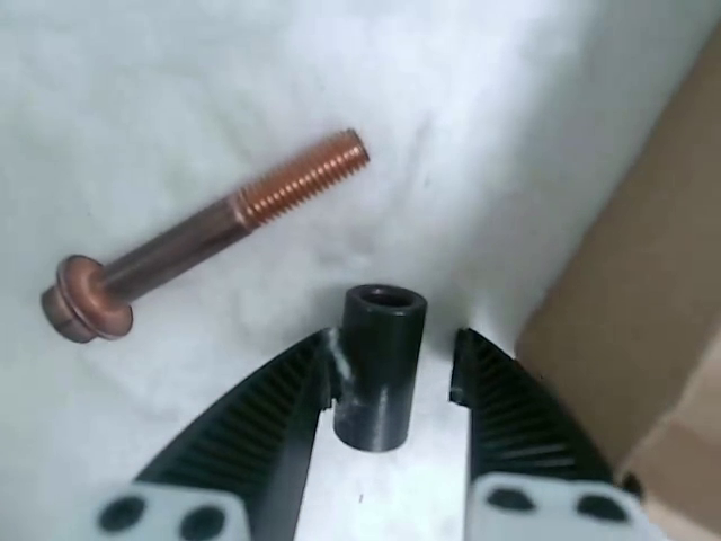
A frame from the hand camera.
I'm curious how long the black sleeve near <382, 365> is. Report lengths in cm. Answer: About 4.1cm
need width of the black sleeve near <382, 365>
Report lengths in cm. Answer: About 1.7cm
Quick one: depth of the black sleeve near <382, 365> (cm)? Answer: About 12.0cm
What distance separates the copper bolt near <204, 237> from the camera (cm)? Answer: About 12.1cm
